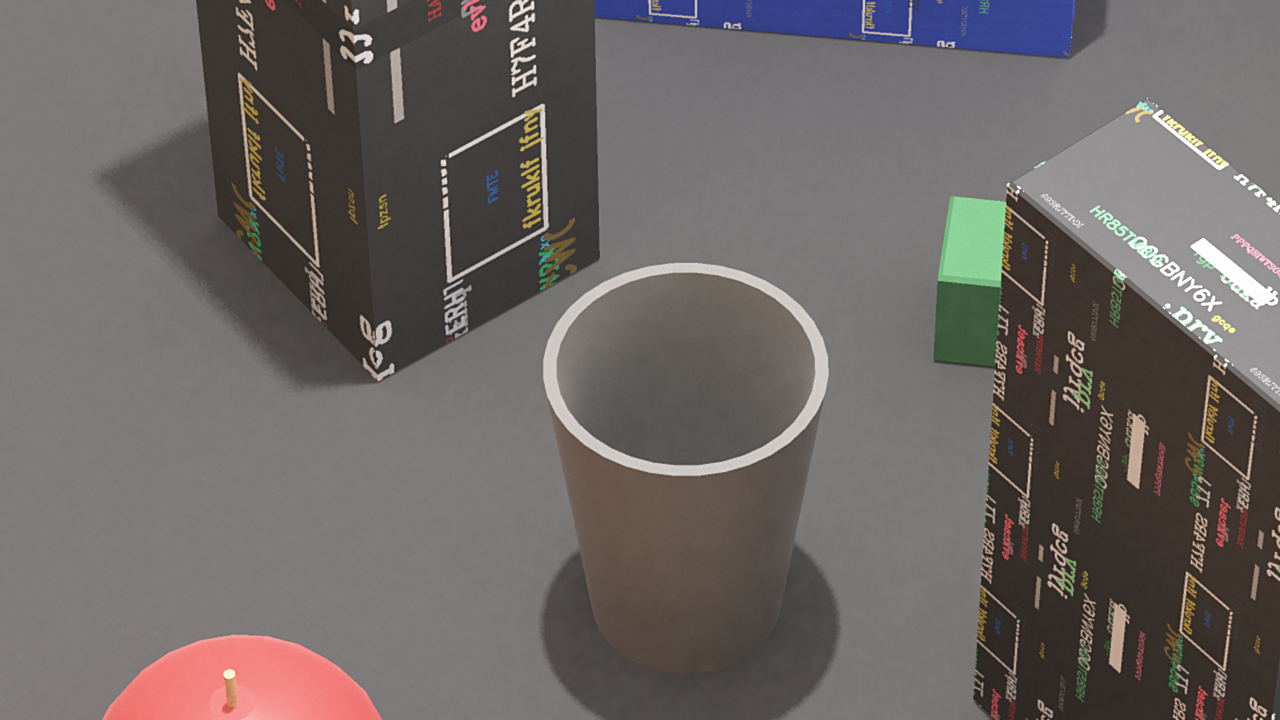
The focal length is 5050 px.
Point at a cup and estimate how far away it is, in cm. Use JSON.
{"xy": [685, 402], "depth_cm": 120.3}
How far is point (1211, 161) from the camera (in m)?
1.069
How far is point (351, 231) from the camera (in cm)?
123.4
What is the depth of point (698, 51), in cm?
134.5
